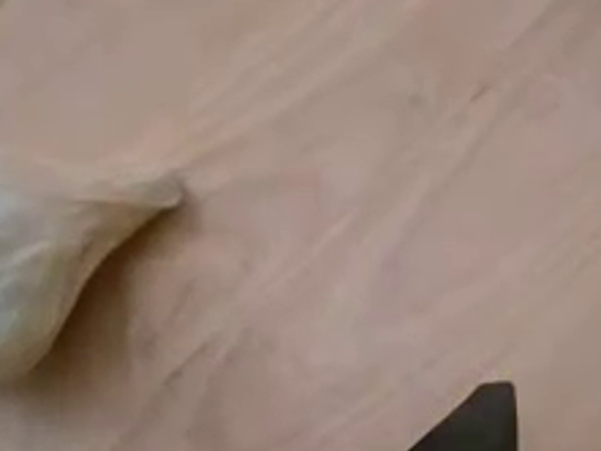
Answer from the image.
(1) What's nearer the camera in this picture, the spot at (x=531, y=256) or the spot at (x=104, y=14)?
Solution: Going with the spot at (x=531, y=256).
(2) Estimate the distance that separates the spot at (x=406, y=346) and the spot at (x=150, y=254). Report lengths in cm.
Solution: Roughly 5.8 cm in a straight line.
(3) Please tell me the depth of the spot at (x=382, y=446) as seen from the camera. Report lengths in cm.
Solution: About 17.9 cm.
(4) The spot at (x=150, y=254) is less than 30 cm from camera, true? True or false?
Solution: true
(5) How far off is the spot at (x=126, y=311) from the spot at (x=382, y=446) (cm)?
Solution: Around 6.1 cm.
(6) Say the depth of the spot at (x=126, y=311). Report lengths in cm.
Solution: Close to 19.7 cm.
